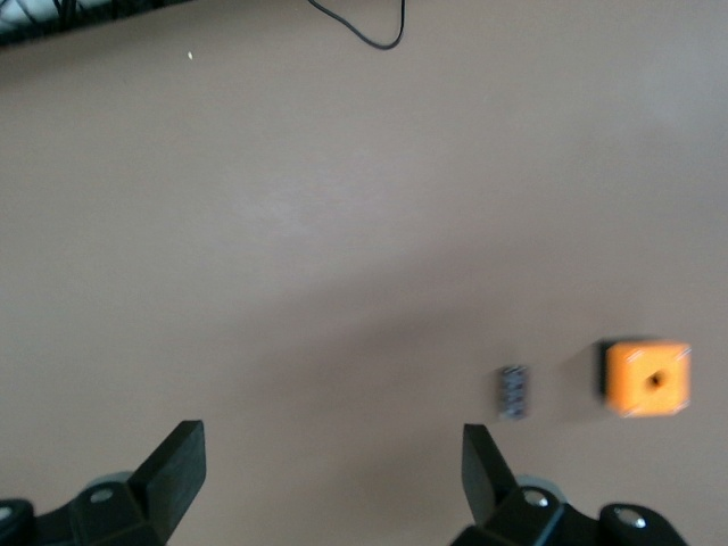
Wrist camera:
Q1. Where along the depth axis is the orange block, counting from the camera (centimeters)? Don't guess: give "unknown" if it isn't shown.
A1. 53.3

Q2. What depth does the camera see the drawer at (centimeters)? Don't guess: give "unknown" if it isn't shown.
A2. unknown

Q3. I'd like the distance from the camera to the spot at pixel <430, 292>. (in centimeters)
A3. 55.4

